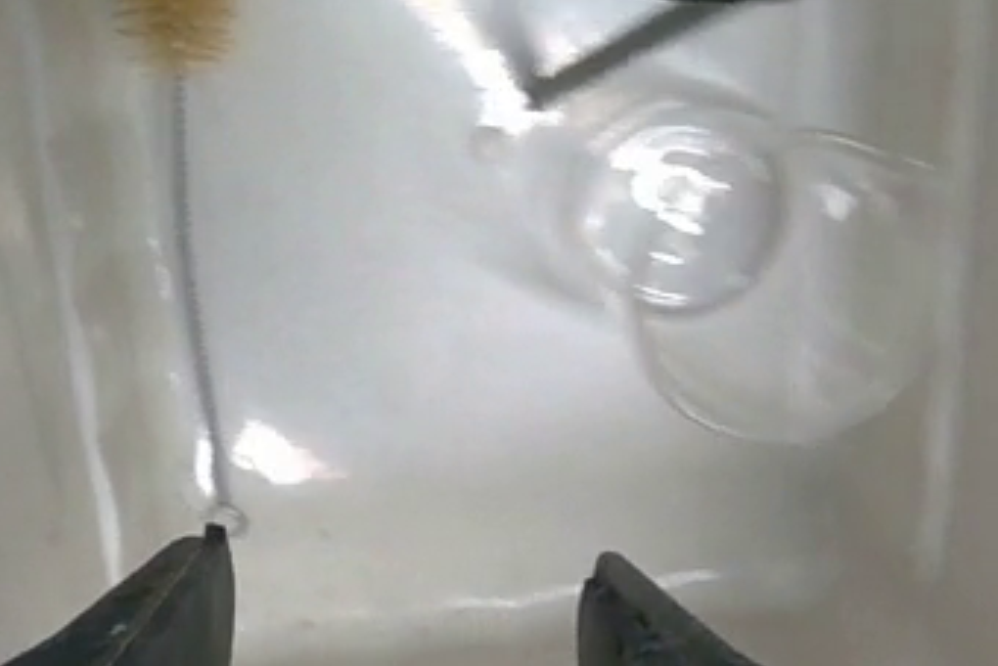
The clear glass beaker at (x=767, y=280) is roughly 6.9 centimetres across.
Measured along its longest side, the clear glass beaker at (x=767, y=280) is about 9.8 centimetres.
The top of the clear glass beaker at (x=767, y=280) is 2.4 centimetres above the countertop.
